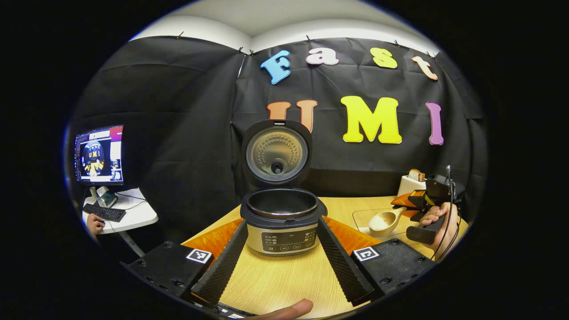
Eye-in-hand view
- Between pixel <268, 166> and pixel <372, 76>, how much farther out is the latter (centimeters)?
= 10.6
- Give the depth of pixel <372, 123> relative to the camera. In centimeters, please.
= 58.0
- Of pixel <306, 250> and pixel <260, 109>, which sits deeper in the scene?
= pixel <260, 109>
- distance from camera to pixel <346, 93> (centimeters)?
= 62.9
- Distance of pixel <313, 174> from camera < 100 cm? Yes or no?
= Yes
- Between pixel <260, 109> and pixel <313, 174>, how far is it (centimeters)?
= 57.0
